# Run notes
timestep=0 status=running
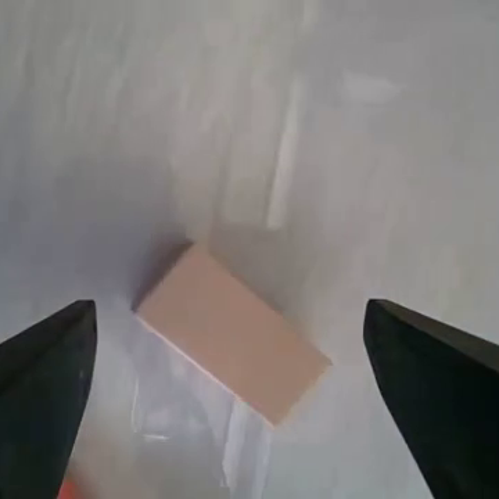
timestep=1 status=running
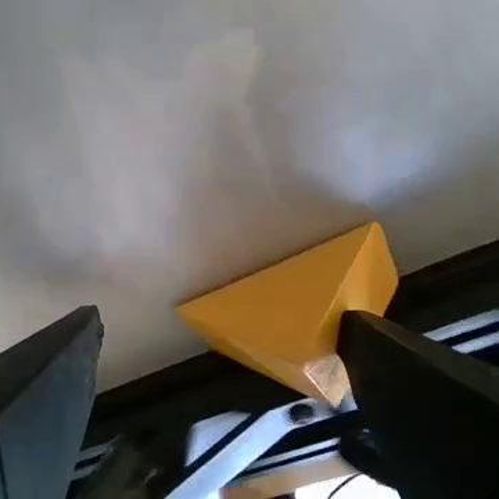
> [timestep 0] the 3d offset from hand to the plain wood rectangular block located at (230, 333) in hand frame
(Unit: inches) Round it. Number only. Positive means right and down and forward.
0, 1, 1
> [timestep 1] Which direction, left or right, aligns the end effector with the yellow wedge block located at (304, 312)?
right
